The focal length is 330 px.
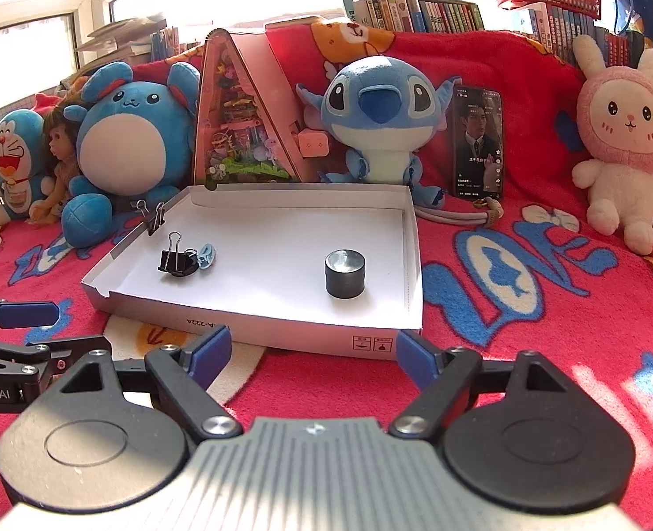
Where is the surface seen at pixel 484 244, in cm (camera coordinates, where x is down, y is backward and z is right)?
(-2.1, -32.7, 17.1)

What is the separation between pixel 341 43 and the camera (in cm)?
39.3

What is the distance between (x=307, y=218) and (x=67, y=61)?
89.0 cm

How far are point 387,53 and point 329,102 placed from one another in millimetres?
146

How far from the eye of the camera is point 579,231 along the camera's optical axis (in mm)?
335

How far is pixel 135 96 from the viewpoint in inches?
14.62

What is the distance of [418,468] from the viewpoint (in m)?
0.045

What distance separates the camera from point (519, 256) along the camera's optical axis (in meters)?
0.307

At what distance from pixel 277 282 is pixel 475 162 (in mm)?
320

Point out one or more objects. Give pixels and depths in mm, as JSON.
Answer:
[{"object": "phone", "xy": [478, 142], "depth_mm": 404}]

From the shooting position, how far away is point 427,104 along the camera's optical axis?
339 mm

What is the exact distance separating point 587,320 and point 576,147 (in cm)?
30.9

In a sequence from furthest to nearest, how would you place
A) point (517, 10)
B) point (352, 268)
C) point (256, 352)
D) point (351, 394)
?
point (517, 10) > point (352, 268) > point (256, 352) > point (351, 394)

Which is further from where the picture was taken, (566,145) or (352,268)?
(566,145)

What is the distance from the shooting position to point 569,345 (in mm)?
208

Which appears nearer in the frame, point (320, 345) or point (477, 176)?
point (320, 345)

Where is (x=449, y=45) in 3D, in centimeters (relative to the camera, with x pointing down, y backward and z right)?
(-31.9, -38.0, 18.3)

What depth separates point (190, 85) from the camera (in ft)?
1.255
